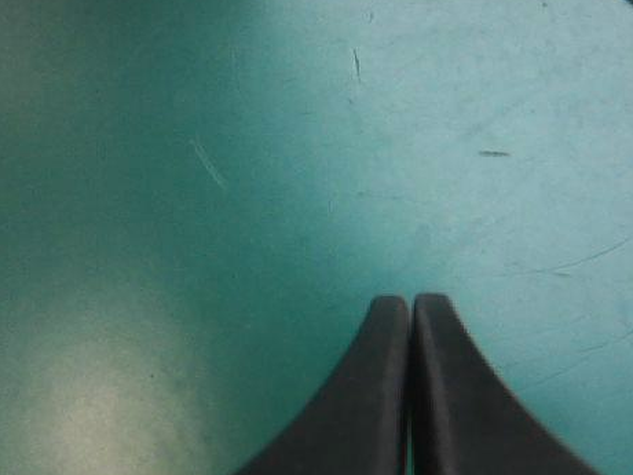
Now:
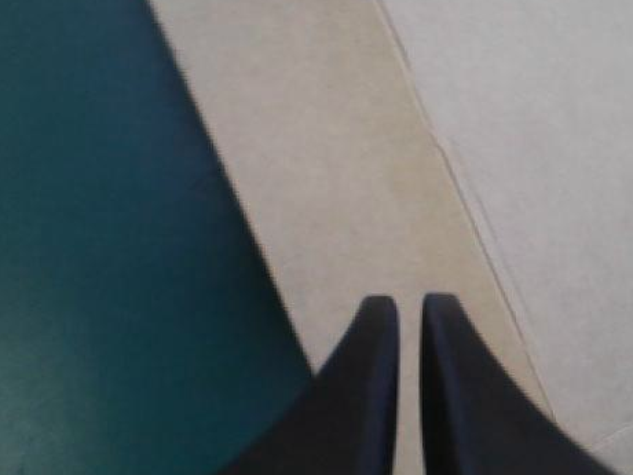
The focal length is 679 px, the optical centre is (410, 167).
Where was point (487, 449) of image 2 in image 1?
on the gripper
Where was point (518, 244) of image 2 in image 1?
out of view
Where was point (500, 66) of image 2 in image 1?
out of view
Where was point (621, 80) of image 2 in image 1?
out of view
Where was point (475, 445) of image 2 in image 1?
on the gripper
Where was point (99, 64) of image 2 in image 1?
out of view
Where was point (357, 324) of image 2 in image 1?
on the gripper
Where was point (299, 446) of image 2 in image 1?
on the gripper
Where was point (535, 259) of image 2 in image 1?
out of view
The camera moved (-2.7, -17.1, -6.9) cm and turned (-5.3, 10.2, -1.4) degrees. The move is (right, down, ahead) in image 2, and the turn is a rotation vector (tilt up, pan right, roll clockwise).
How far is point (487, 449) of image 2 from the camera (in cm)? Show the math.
In image 1: it moves with the camera, so can't triangulate
Estimated depth ≈ 7.2 cm
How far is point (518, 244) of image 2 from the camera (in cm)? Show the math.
In image 1: out of view, so can't triangulate
Estimated depth ≈ 29.3 cm
